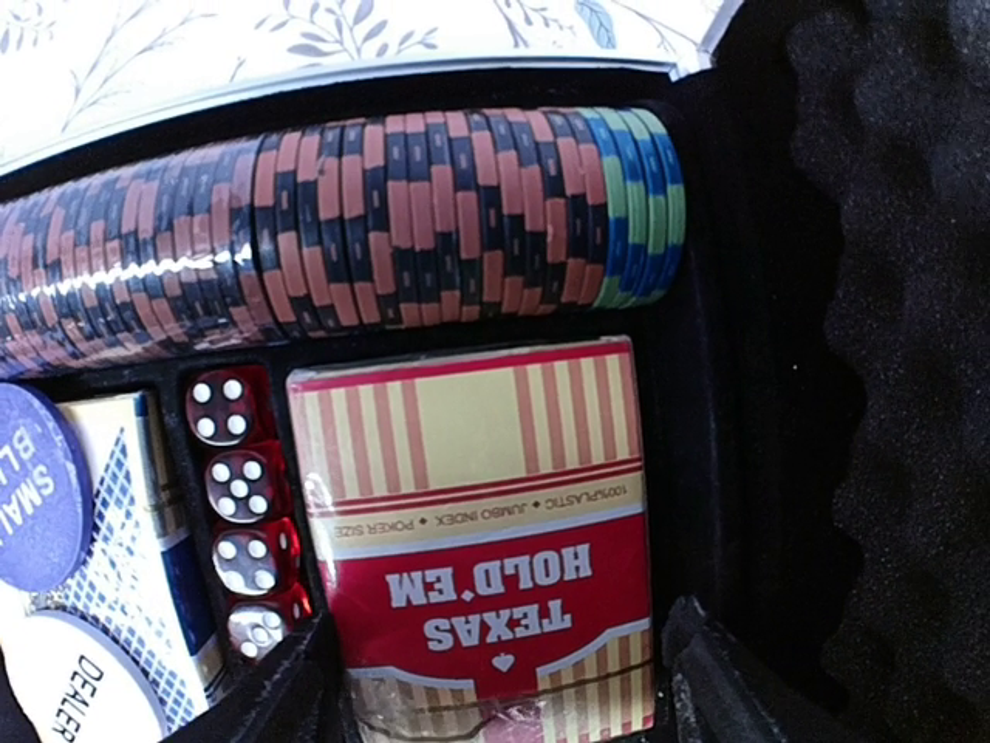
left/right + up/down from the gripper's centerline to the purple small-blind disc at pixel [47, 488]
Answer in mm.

left 93 / up 32

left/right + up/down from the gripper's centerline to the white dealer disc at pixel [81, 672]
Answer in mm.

left 95 / down 8

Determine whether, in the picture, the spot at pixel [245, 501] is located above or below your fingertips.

above

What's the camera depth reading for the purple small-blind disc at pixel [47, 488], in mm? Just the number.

79

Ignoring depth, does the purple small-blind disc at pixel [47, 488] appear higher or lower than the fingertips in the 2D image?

higher

